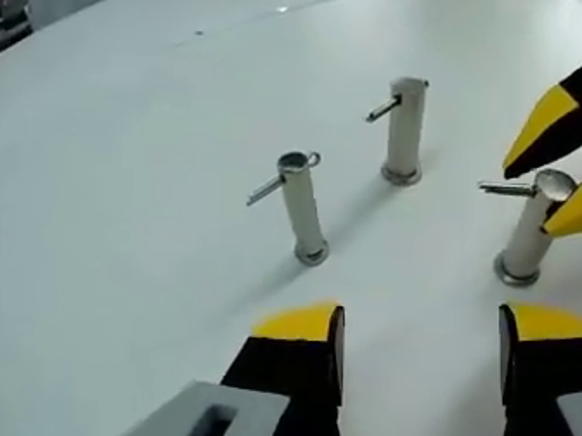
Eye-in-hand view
What's the depth of the surface at 326,180 in this frame?
=> 23.4 cm.
Which is closer: the surface at 200,40, the surface at 146,137?
=> The surface at 146,137.
Based on this photo, what's the distance between the surface at 200,40 and the surface at 484,166?
=> 38.4 cm.
Which is closer: the surface at 447,412, the surface at 484,166?
=> The surface at 447,412.
distance camera the surface at 187,137
=> 28.6 cm.
Roughly how far is the surface at 146,137 from the surface at 326,180 in the actual scene?
=> 16.8 cm.
distance from camera to the surface at 156,128?
=> 30.1 cm.
need distance the surface at 447,412 to the surface at 187,137
=> 25.7 cm.
